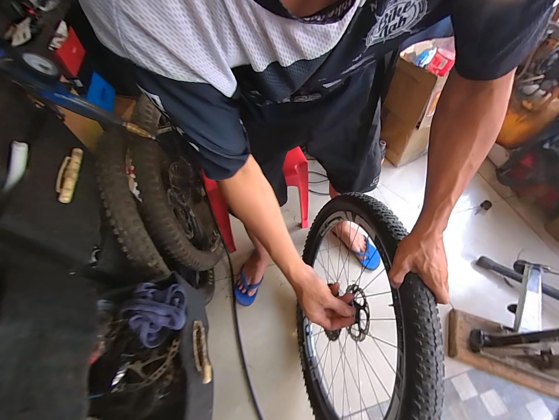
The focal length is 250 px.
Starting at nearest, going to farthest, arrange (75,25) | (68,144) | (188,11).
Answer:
(188,11)
(68,144)
(75,25)

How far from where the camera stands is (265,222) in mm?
449

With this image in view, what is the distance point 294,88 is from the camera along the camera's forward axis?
0.324 meters

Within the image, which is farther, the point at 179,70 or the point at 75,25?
the point at 75,25

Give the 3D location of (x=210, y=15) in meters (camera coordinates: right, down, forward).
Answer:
(-0.059, -0.168, 0.214)

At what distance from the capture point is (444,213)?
403 mm

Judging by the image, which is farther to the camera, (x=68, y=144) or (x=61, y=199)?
(x=68, y=144)

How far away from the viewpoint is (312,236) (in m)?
0.936

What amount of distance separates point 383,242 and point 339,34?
0.395 metres

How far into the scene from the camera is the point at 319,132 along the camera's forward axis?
1.989ft

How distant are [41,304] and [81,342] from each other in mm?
94

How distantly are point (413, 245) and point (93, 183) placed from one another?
0.698 meters

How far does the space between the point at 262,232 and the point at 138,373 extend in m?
0.376

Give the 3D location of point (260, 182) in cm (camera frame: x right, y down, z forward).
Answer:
(-3.4, -4.9, 45.0)

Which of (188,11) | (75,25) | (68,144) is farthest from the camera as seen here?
(75,25)

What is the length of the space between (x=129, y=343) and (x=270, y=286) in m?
0.624

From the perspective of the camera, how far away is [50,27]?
23.89 inches

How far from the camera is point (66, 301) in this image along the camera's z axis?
434mm

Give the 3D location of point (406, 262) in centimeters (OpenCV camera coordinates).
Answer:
(22.2, 9.2, 43.0)

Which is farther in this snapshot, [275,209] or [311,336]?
[311,336]

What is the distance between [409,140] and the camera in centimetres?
124.4

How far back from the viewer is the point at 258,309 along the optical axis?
3.369 ft

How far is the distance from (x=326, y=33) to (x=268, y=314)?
3.254 ft
